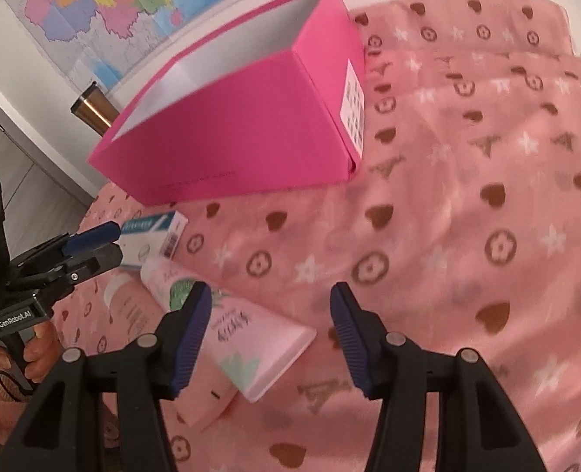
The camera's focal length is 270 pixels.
Q: distance from the green-print tube located at (236, 330) to the pink patterned blanket located at (476, 209)? Round it. Tell me briefly.
A: Estimated: 15 cm.
Q: depth from camera for the bronze tumbler located at (95, 111)
Round it. Tell me briefly.
A: Somewhere near 41 cm.
Q: how far behind the green-print tube located at (236, 330), depth-wise, is the carton located at (154, 239)? Round it. Tell me briefly.
A: About 10 cm.
